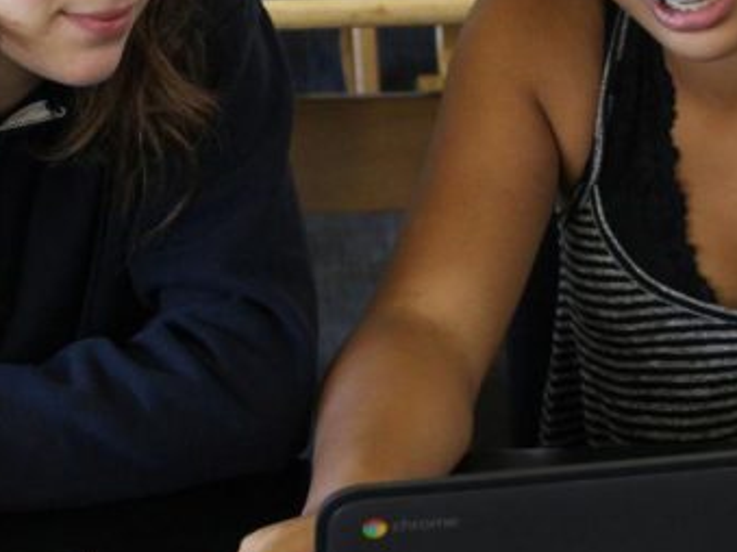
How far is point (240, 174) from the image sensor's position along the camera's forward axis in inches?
57.5

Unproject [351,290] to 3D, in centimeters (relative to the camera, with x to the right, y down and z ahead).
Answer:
(-2, 2, 322)

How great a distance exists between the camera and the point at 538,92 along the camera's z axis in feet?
5.19

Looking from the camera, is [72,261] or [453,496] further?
[72,261]

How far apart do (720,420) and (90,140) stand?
0.47 m

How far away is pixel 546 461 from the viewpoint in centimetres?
132

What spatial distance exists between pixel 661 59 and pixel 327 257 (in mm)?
1752

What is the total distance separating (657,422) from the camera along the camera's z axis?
5.28 feet

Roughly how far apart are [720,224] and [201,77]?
14.9 inches

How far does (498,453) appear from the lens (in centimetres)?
136

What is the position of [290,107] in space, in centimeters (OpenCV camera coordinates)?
(-5, -11, 151)

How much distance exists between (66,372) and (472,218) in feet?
1.01

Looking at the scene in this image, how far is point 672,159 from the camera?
160cm

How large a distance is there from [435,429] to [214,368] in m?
0.14

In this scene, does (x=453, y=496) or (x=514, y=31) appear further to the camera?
(x=514, y=31)

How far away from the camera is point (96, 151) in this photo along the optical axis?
1.43 metres

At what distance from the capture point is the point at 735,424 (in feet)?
5.14

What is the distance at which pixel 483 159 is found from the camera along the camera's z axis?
61.1 inches

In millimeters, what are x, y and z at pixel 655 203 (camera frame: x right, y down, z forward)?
(193, -49, 1599)

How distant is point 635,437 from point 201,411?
41cm
